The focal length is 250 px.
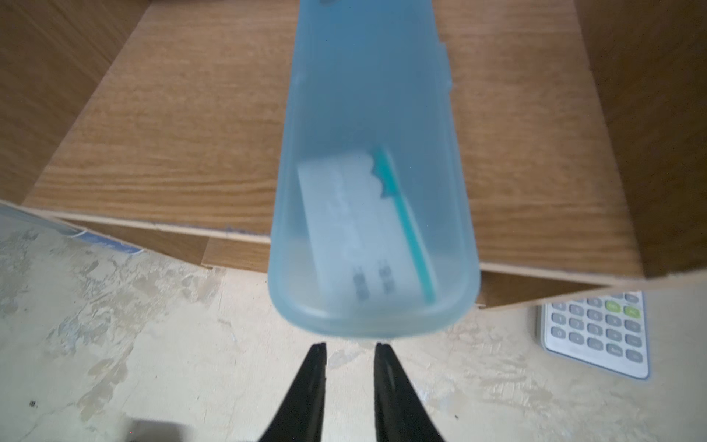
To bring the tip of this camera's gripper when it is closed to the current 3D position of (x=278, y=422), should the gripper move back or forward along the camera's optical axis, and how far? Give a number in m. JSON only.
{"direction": "back", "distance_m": 0.034}

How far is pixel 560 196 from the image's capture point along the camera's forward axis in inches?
4.28

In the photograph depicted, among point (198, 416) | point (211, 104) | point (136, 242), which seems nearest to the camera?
point (211, 104)

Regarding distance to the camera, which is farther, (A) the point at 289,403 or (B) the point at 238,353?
(B) the point at 238,353

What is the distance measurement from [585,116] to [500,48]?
59 millimetres

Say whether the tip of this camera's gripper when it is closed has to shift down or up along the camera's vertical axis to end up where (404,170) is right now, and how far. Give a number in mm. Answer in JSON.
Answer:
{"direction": "up", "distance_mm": 69}

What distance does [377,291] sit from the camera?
85 millimetres

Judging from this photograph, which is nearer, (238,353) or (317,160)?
(317,160)

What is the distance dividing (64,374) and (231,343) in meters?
0.20

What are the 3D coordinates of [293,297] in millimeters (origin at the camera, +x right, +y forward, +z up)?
(-20, 89, -26)

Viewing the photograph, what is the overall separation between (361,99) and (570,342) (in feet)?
0.89

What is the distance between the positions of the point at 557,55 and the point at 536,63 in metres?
0.01

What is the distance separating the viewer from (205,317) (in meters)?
0.28

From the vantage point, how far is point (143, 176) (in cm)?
14.2

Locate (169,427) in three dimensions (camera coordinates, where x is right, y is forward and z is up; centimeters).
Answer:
(-18.1, 24.9, -19.4)

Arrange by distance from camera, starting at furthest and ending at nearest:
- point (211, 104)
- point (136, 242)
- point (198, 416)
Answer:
point (198, 416) > point (136, 242) > point (211, 104)

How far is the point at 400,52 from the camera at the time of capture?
0.12m

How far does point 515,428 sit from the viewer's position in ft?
0.71

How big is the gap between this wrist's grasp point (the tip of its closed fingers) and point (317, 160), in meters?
0.08

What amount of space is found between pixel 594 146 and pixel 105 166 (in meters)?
0.26

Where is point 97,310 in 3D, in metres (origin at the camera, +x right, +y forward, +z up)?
(-0.311, 0.304, -0.104)

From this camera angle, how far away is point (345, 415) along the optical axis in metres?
0.23

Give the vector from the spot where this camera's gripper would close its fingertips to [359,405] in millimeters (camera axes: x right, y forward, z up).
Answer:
(9, 141, -114)

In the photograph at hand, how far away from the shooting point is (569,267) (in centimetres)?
9.6

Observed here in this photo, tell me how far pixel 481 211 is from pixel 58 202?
0.746ft

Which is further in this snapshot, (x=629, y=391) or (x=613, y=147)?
(x=629, y=391)

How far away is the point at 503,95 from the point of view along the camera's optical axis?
0.433ft
